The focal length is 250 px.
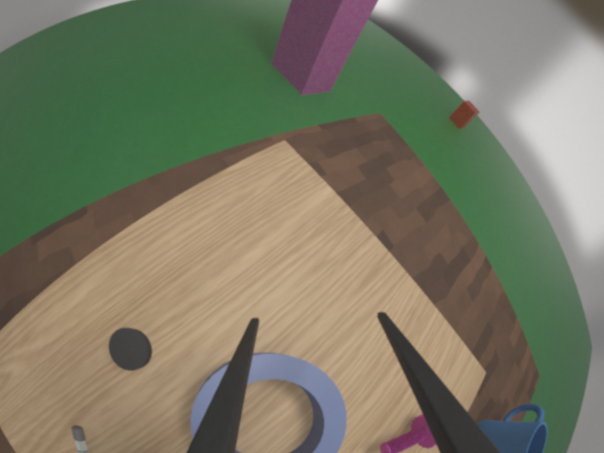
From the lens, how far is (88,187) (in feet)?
3.188

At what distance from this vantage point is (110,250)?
17.1 centimetres

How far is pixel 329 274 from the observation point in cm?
22.6

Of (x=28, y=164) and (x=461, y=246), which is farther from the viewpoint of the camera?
(x=28, y=164)

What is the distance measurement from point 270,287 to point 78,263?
173mm

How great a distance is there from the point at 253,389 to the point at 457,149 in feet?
9.330

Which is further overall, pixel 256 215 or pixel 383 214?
pixel 383 214

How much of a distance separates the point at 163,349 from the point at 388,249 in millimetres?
234

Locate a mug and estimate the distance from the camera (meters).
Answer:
[500,426], 0.163 meters

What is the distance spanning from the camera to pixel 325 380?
0.529ft

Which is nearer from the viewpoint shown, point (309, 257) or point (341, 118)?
point (309, 257)

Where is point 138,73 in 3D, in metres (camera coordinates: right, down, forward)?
(-1.245, -1.154, 1.389)

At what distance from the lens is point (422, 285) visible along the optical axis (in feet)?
0.835

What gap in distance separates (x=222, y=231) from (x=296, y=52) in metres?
1.873

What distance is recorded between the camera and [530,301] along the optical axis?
1688mm

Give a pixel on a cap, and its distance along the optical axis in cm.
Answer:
[130, 349], 13.6 cm

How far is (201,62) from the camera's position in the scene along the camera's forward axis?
161.9 centimetres

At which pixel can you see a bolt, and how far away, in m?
[410,438], 0.152 m

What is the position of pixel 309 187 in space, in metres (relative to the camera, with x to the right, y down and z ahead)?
(0.008, -0.040, 0.261)

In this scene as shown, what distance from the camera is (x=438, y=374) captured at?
8.34 inches
